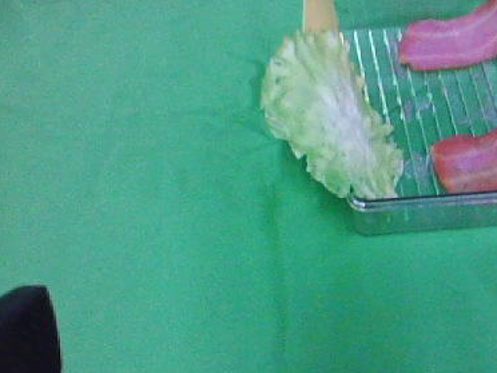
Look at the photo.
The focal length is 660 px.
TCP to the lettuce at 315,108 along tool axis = 257 mm
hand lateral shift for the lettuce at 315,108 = right 4 mm
